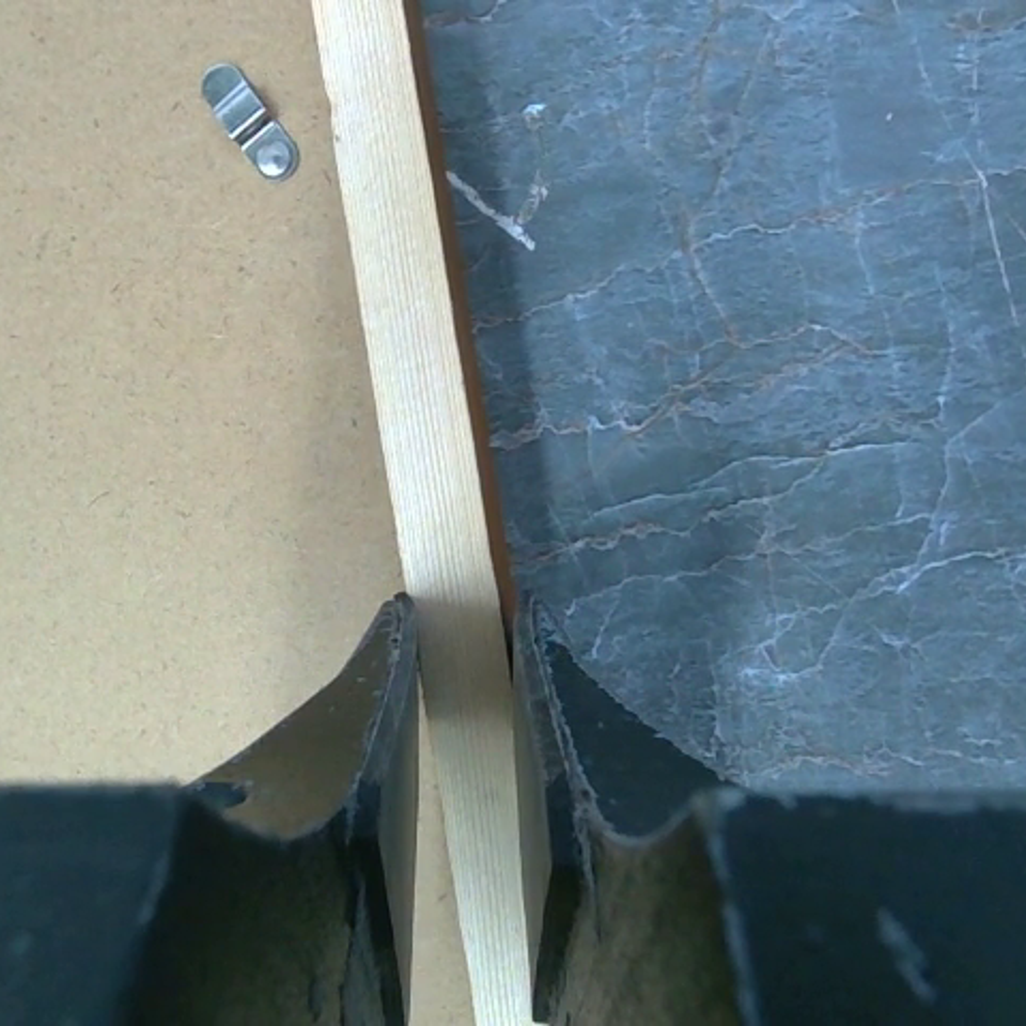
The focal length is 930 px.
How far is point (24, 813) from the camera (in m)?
0.033
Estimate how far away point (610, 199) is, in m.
0.159
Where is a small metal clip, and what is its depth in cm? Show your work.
Position in the image: (242, 116)
Edges: (210, 71), (288, 176)
Span in pixels = sqrt((288 - 210)^2 + (176 - 71)^2) = 131 px
Actual span: about 2.3 cm
Depth = focal length * actual span / span in pixels = 930 * 2.3 / 131 = 16.3 cm
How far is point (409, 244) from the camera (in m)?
0.149
